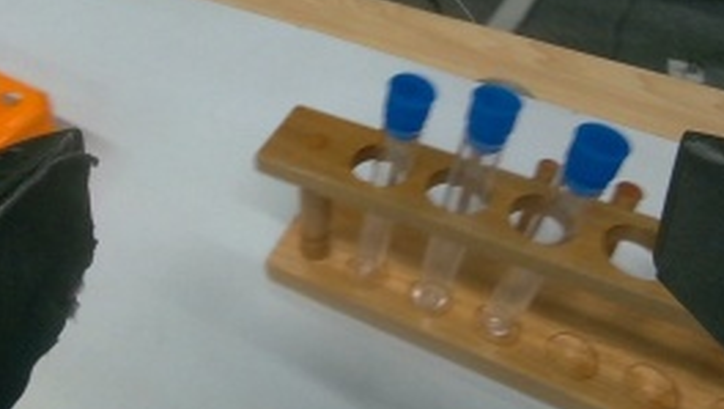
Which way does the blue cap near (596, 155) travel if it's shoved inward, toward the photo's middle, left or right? left
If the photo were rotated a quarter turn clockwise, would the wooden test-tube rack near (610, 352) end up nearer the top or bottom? bottom
